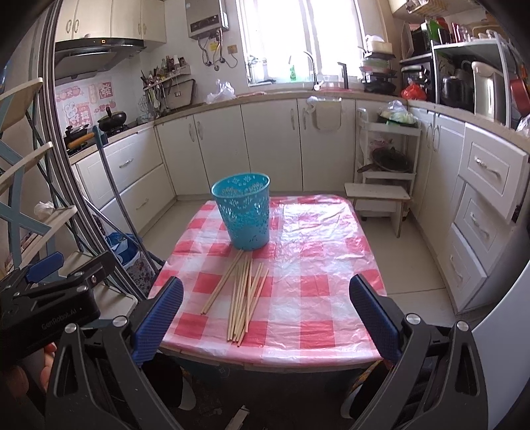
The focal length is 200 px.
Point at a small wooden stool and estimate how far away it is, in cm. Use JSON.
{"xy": [365, 192], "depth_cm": 101.4}
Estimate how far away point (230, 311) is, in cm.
35.8
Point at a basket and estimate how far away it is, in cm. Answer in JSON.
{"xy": [238, 218], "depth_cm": 43.9}
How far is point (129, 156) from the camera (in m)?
1.143
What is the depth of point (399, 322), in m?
0.066
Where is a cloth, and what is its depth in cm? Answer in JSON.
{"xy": [306, 321], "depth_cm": 32.1}
